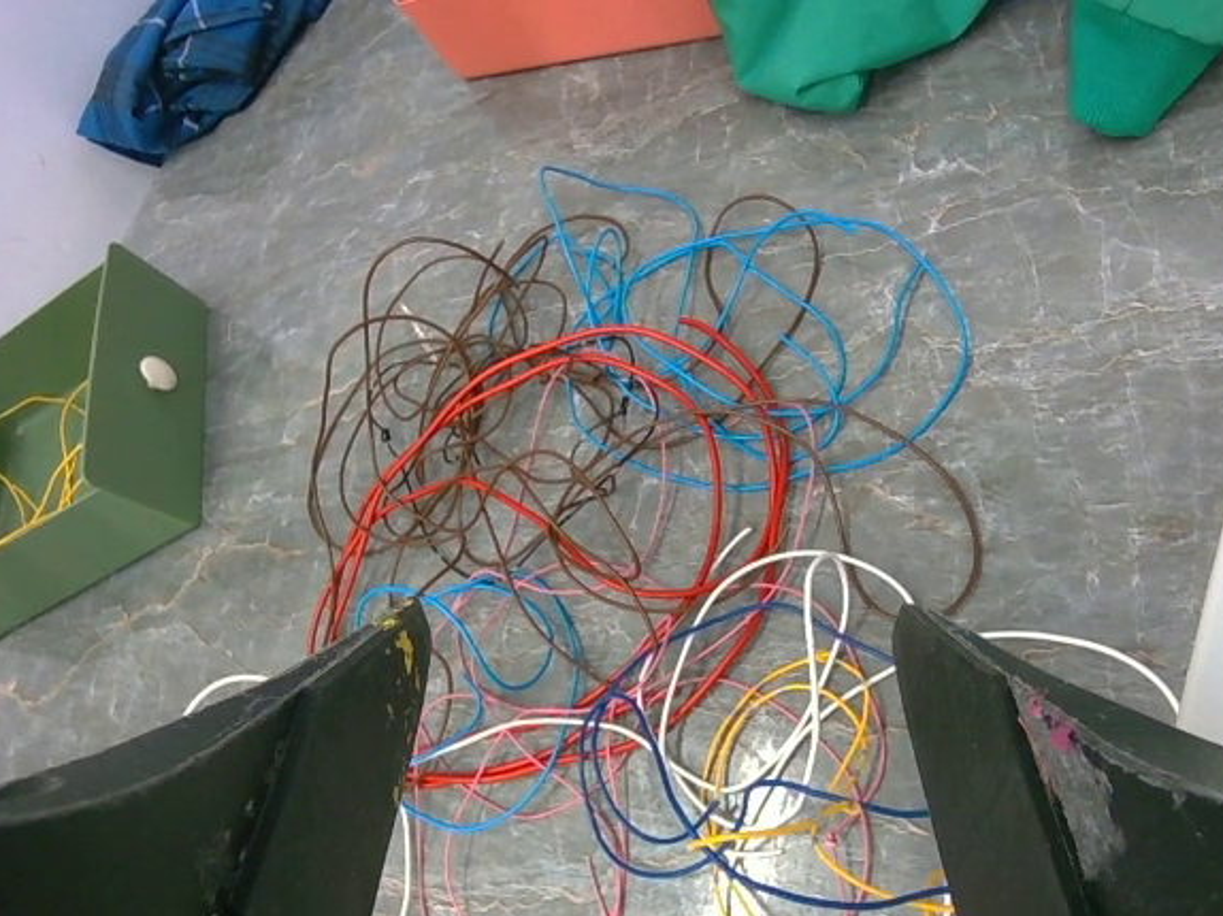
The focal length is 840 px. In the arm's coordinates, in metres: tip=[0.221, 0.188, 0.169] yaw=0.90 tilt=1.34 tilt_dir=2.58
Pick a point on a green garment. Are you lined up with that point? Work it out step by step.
Green garment: pixel (806, 54)
Going straight down, the gripper lands at: (866, 756)
Offset right in the image ≈ 0.016 m (measured in the arm's xy plane; from this camera angle, the point appears left of the landing spot)
Offset up in the image ≈ 0.289 m
Image right, in the arm's axes = (cos(yaw), sin(yaw)) = (cos(0.90), sin(0.90)) = (0.622, 0.783)
Image up, in the arm's axes = (-sin(yaw), cos(yaw)) = (-0.783, 0.622)
Move = offset right × image right + offset up × image up = 0.016 × (0.622, 0.783) + 0.289 × (-0.783, 0.622) = (-0.216, 0.192) m
New position = tip + move = (0.221, 0.188) + (-0.216, 0.192) = (0.005, 0.380) m
Distance to move = √((-0.216)² + 0.192²) = 0.289 m
Lined up (within 0.02 m)? 0.289 ≥ 0.02, so no
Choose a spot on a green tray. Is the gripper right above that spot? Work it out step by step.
Green tray: pixel (137, 499)
Going straight down, the gripper lands at: (866, 756)
Offset right in the image ≈ -0.363 m
Offset up in the image ≈ 0.154 m
Image right, in the arm's axes = (cos(yaw), sin(yaw)) = (cos(0.90), sin(0.90)) = (0.622, 0.783)
Image up, in the arm's axes = (-sin(yaw), cos(yaw)) = (-0.783, 0.622)
Move = offset right × image right + offset up × image up = -0.363 × (0.622, 0.783) + 0.154 × (-0.783, 0.622) = (-0.346, -0.188) m
New position = tip + move = (0.221, 0.188) + (-0.346, -0.188) = (-0.125, 0.000) m
Distance to move = √((-0.346)² + (-0.188)²) = 0.394 m
Lined up (within 0.02 m)? 0.394 ≥ 0.02, so no
